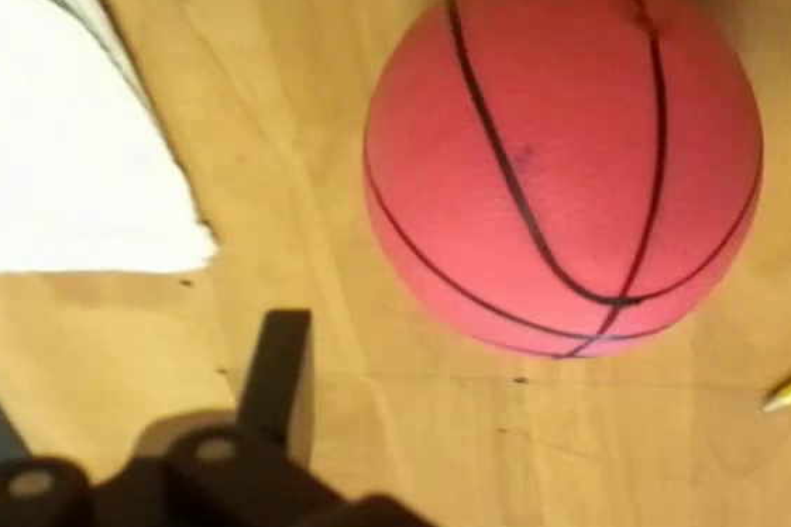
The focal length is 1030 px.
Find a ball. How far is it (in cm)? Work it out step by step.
Pixel: (566, 130)
Endpoints: (364, 157), (762, 157)
Apparent size = 762 − 364 = 398 px
True size ≈ 10.3 cm
Depth = focal length × true size ÷ apparent size = 1030 × 10.3 ÷ 398 = 26.7 cm
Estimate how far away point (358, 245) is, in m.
0.434
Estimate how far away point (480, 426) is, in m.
0.506
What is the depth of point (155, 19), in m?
0.372
